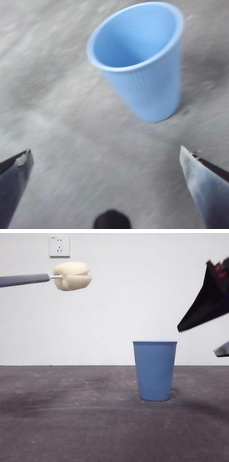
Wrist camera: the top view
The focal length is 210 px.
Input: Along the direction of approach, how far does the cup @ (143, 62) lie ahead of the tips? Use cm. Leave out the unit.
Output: 5.2
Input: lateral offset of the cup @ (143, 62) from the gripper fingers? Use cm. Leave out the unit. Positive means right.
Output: 2.7
